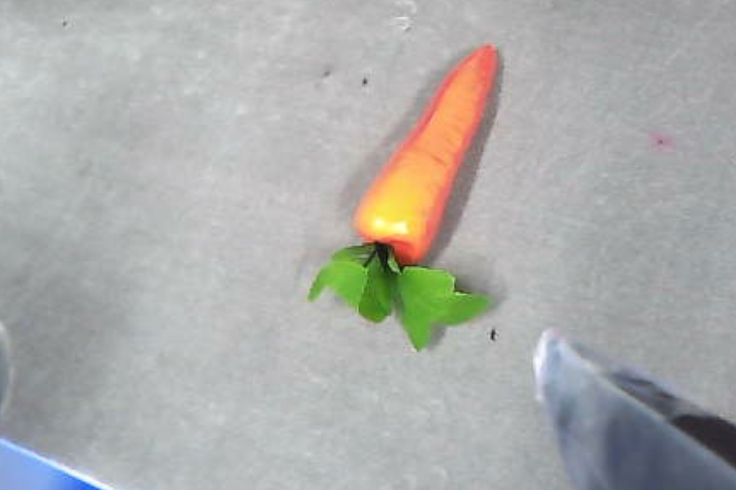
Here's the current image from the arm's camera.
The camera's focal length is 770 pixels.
For the fingertips to be even with the carrot at (424, 159), the arm must advance 0.247 m.
